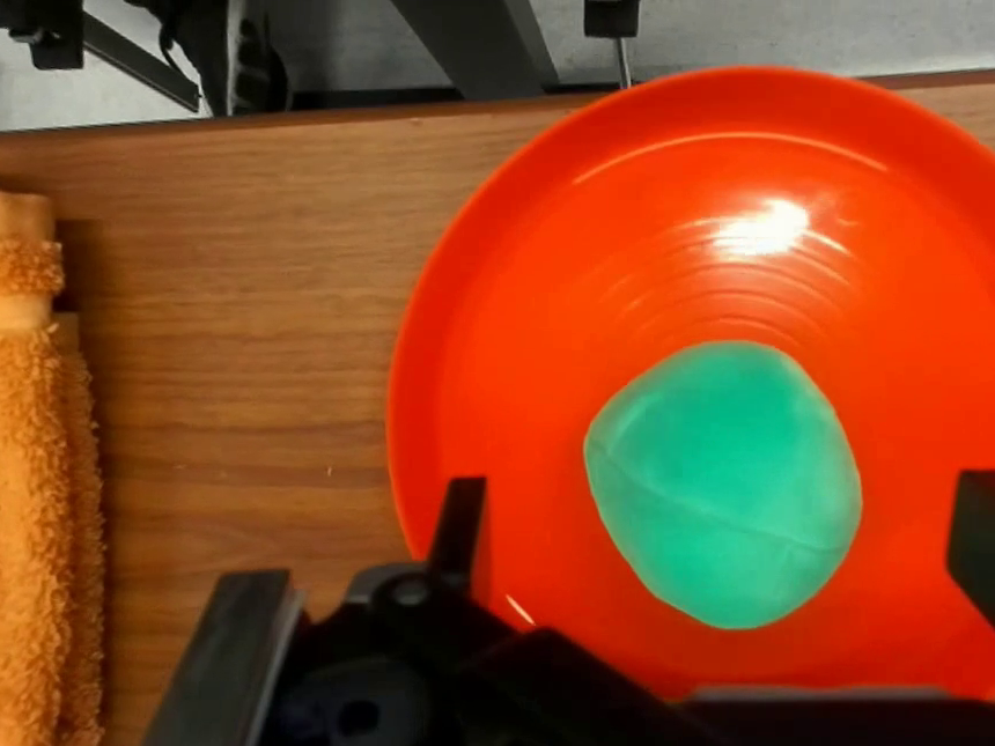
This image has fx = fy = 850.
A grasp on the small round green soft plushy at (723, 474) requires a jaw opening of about 6cm.
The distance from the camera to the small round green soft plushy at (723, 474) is 18cm.
